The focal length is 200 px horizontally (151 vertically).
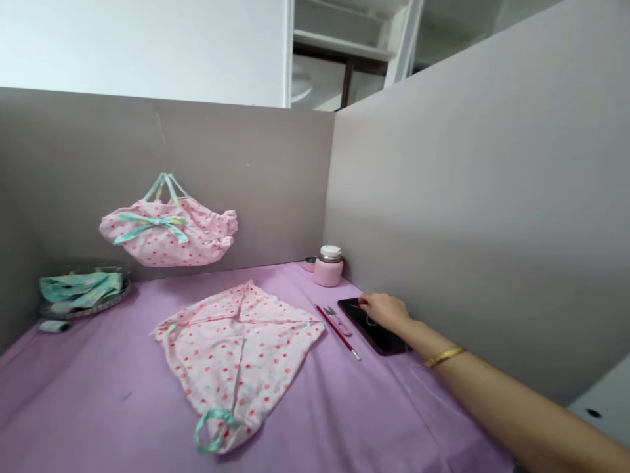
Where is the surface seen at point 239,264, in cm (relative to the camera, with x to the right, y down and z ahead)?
(-25.8, 12.7, 65.6)

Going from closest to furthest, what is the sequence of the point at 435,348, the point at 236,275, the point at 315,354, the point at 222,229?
the point at 435,348 → the point at 315,354 → the point at 222,229 → the point at 236,275

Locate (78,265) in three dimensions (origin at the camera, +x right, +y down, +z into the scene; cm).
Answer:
(-65.0, 10.7, 44.7)

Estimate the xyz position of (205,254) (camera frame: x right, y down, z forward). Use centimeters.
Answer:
(-25.4, 5.7, 43.5)

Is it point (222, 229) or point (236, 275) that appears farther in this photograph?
point (236, 275)

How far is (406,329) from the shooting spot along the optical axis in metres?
0.373

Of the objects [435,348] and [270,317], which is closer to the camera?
[435,348]

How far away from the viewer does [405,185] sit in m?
0.556

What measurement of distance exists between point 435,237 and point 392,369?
0.370m

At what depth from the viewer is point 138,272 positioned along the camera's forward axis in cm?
51.4

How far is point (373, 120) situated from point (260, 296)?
64.1cm

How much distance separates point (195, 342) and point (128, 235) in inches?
12.42

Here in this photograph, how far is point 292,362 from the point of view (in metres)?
0.354

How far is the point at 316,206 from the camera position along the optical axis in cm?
68.5

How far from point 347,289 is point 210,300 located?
0.379 m

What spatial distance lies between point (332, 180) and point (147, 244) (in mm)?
552

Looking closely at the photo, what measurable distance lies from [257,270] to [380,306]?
40.6 cm

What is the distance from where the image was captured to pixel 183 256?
41.5cm

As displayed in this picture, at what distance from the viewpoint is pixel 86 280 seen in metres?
0.393

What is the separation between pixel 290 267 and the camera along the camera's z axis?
707mm

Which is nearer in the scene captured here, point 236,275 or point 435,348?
point 435,348

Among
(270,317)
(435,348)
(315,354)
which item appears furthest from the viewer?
(270,317)

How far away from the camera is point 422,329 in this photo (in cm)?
37.2
